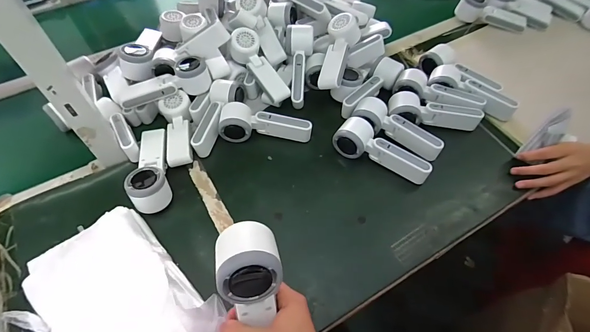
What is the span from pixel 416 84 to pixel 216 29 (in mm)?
394

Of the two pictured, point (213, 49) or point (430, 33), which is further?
point (430, 33)

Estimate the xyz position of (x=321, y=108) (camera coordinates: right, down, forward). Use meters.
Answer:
(0.056, -0.119, 0.679)

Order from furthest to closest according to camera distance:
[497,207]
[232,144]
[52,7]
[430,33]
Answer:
[52,7] → [430,33] → [232,144] → [497,207]

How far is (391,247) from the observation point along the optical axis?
0.494 metres

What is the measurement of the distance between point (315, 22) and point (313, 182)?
37.0cm

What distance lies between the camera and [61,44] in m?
0.976

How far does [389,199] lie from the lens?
542mm

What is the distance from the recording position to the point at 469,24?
0.816 m

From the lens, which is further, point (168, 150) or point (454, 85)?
point (454, 85)

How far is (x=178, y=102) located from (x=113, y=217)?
240 mm

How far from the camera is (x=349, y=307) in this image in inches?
17.53

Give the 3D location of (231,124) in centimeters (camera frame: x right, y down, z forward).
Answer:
(-11.1, -7.3, 57.8)

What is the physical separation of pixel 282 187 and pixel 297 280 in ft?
0.511

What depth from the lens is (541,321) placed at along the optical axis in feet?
1.974

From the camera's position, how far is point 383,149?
0.551 meters

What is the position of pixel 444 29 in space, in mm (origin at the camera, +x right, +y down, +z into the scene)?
(365, -334, 799)

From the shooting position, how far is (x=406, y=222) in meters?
0.519

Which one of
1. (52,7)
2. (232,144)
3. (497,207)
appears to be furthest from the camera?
(52,7)

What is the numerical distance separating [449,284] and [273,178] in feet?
2.737

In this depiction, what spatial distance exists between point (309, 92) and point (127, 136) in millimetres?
365

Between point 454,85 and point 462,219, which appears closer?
point 462,219

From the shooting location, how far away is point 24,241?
495 mm
